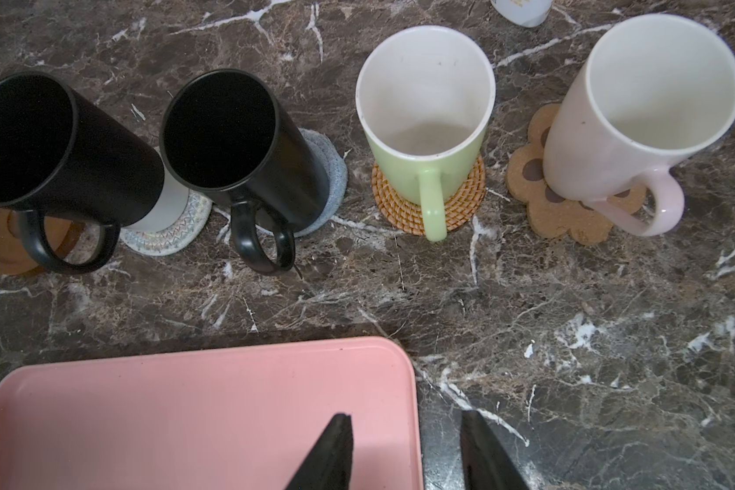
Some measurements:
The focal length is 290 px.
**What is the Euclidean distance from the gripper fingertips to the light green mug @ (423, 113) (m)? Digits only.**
0.216

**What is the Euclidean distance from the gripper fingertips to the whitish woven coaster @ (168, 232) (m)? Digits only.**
0.309

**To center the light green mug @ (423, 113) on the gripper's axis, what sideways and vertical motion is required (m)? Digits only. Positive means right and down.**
[0.012, -0.081]

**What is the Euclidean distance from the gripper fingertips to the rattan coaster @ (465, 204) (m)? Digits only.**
0.206

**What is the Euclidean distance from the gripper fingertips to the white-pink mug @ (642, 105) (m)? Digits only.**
0.255

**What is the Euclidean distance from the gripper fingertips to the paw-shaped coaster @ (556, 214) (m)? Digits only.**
0.229

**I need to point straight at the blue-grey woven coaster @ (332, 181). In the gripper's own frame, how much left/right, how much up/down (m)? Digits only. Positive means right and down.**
[-0.072, -0.026]

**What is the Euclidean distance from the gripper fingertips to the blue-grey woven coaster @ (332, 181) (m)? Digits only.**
0.231

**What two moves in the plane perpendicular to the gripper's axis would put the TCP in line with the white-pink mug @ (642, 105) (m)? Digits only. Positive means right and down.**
[0.166, -0.087]

